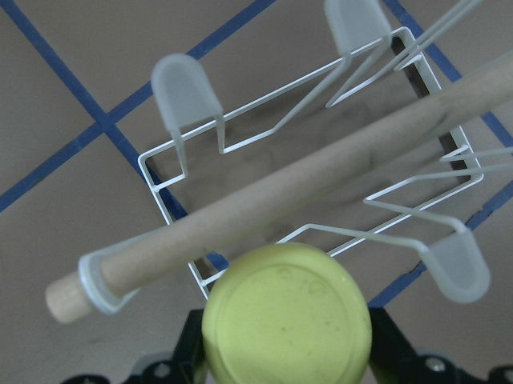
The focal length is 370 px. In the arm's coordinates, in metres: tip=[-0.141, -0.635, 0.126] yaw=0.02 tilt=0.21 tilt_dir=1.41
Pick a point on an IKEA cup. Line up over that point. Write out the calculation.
IKEA cup: pixel (286, 316)
Going straight down, the gripper lands at: (285, 325)
Offset right in the image ≈ -0.003 m
Offset up in the image ≈ 0.011 m
Image right, in the arm's axes = (cos(yaw), sin(yaw)) = (cos(0.02), sin(0.02)) = (1.000, 0.020)
Image up, in the arm's axes = (-sin(yaw), cos(yaw)) = (-0.020, 1.000)
Move = offset right · image right + offset up · image up = -0.003 · (1.000, 0.020) + 0.011 · (-0.020, 1.000) = (-0.003, 0.011) m
New position = tip + move = (-0.141, -0.635) + (-0.003, 0.011) = (-0.144, -0.624) m
Distance to move = √((-0.003)² + 0.011²) = 0.011 m
Already lined up (within 0.02 m)? 0.011 < 0.02, so yes
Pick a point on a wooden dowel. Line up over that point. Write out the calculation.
Wooden dowel: pixel (321, 164)
Going straight down, the gripper lands at: (285, 325)
Offset right in the image ≈ 0.006 m
Offset up in the image ≈ 0.060 m
Image right, in the arm's axes = (cos(yaw), sin(yaw)) = (cos(0.02), sin(0.02)) = (1.000, 0.020)
Image up, in the arm's axes = (-sin(yaw), cos(yaw)) = (-0.020, 1.000)
Move = offset right · image right + offset up · image up = 0.006 · (1.000, 0.020) + 0.060 · (-0.020, 1.000) = (0.005, 0.060) m
New position = tip + move = (-0.141, -0.635) + (0.005, 0.060) = (-0.136, -0.575) m
Distance to move = √(0.005² + 0.060²) = 0.060 m
Already lined up (within 0.02 m)? 0.060 ≥ 0.02, so no
